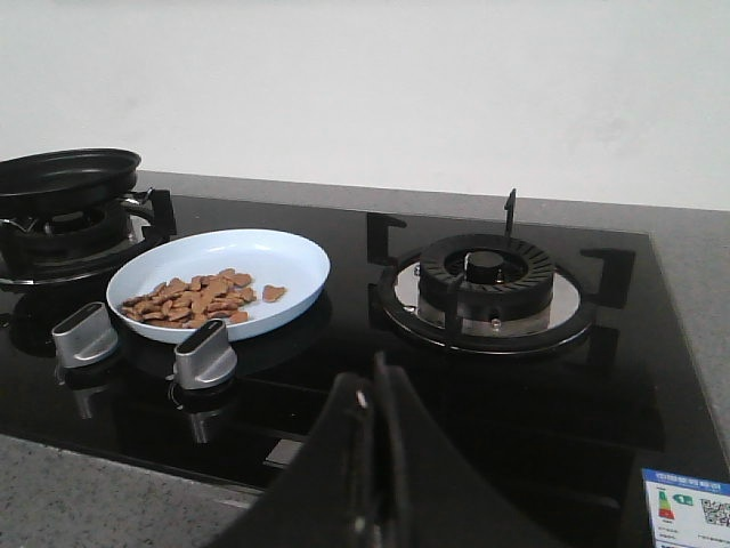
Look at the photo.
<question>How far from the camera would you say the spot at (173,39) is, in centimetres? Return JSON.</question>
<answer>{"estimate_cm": 75.2}</answer>
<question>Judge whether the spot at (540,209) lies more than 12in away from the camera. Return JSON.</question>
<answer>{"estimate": true}</answer>
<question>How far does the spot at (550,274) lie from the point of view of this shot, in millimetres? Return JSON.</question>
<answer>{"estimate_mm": 439}</answer>
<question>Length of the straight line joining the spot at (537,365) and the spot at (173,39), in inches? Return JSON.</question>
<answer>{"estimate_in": 25.0}</answer>
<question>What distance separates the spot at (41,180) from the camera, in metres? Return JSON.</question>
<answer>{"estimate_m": 0.612}</answer>
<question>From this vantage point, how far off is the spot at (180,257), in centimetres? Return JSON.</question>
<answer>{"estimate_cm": 53.9}</answer>
